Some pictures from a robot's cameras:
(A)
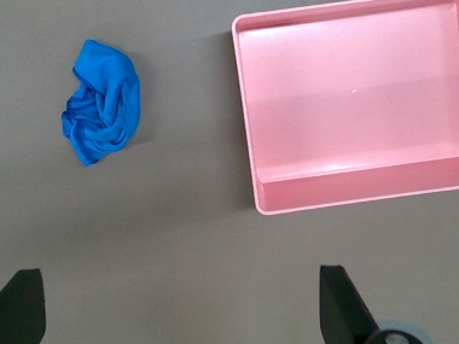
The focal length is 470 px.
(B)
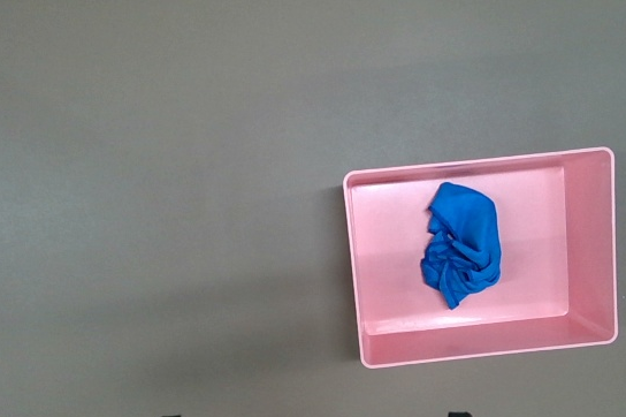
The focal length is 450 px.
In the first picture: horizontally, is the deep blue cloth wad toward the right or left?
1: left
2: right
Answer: 1
